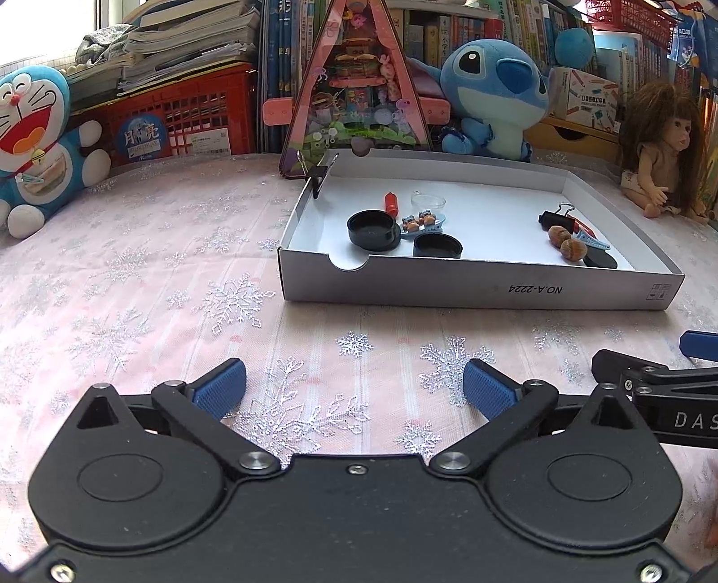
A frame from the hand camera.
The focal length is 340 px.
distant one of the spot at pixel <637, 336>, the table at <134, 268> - The table at <134, 268>
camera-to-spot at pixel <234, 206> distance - 300 millimeters
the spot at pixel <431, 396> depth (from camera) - 146 millimeters
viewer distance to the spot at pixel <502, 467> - 53 millimeters
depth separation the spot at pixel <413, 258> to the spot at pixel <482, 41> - 141 millimeters
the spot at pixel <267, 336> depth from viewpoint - 173 millimeters
